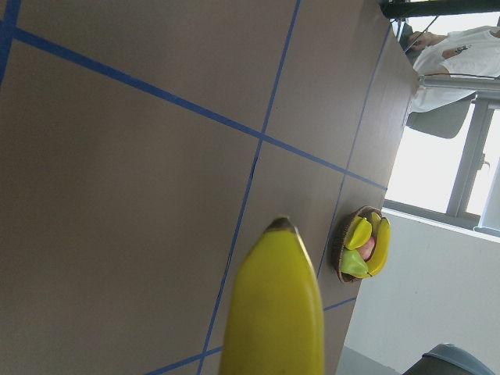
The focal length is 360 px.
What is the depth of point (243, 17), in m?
0.522
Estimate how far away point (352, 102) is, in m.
0.879
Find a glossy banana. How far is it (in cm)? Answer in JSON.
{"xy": [282, 344], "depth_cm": 12.1}
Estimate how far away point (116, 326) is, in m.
0.474
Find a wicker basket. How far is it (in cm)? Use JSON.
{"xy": [342, 226], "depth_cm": 101.9}
